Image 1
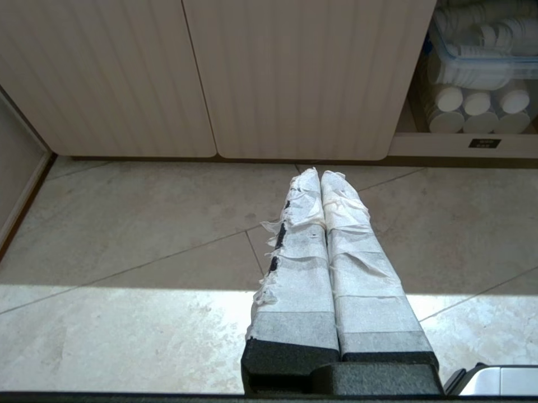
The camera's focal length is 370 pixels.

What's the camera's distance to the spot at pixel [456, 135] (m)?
0.867 m

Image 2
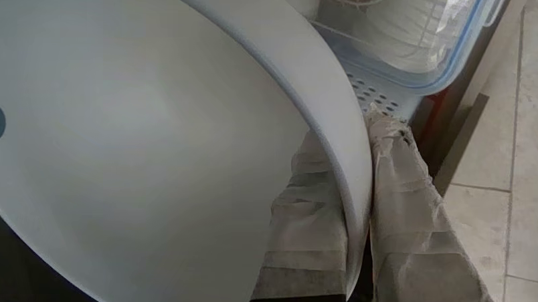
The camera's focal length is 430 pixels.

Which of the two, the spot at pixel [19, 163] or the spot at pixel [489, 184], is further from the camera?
The spot at pixel [489, 184]

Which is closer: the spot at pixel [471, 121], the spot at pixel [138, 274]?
The spot at pixel [138, 274]

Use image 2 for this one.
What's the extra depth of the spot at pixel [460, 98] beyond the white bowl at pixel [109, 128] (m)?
0.371 m

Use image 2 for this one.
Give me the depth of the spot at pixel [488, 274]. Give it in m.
0.778 m

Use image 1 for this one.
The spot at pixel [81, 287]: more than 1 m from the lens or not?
No

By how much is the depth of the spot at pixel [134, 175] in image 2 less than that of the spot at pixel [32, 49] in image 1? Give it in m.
0.528 m

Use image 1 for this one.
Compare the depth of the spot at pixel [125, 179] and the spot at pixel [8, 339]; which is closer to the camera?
The spot at pixel [8, 339]

